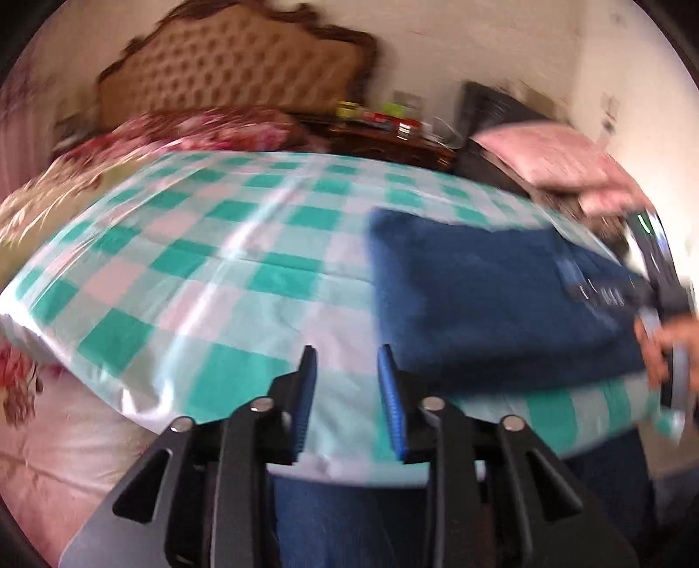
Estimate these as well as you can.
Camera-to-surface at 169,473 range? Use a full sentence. Along the camera's viewing axis, the surface at 169,473 is 4.5 cm out.
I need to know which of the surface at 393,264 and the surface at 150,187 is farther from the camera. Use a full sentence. Depth comparison of the surface at 393,264 and the surface at 150,187: the farther is the surface at 150,187.
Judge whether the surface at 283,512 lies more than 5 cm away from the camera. yes
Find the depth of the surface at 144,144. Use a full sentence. The estimated depth of the surface at 144,144 from the camera is 75.8 cm.
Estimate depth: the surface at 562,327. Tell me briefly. The depth of the surface at 562,327 is 20.1 cm.
